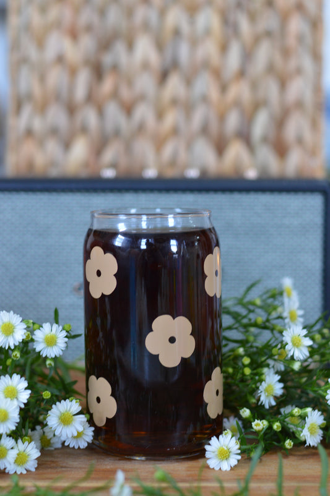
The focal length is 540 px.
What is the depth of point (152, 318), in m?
0.357
